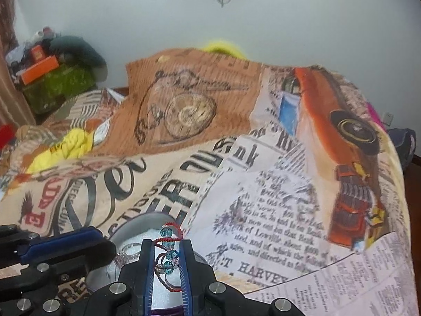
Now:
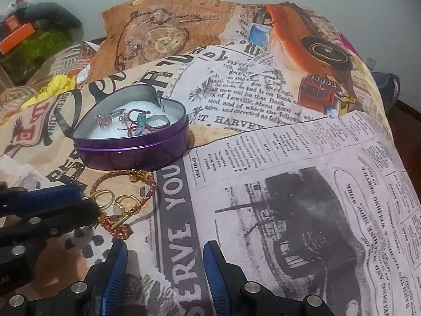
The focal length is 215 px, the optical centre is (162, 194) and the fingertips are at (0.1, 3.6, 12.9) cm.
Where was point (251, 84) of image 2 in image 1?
[283, 214]
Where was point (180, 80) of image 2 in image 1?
[206, 198]
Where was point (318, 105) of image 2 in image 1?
[346, 238]
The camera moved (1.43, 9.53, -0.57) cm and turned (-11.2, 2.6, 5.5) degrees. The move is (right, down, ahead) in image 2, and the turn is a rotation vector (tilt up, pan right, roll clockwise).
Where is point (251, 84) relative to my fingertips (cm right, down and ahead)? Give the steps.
Match in image 1: (283, 214)
Lens distortion: too large to triangulate
Depth ~ 20.9 cm
Right of the camera ~ 10.2 cm
Down from the camera ~ -12.6 cm
From the fingertips = (right, down, depth) - fingertips = (10.2, -12.6, 20.9) - (0.1, 3.6, 12.9) = (10.1, -16.2, 8.0) cm
If I closed now, would that point be between the fingertips? no
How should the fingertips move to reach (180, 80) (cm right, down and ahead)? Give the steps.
Match in image 1: (206, 198)
Lens distortion: too large to triangulate
Depth ~ 23.8 cm
Right of the camera ~ 2.2 cm
Down from the camera ~ -14.0 cm
From the fingertips = (right, down, depth) - fingertips = (2.2, -14.0, 23.8) - (0.1, 3.6, 12.9) = (2.1, -17.6, 10.9) cm
If I closed now, would that point be between the fingertips? no
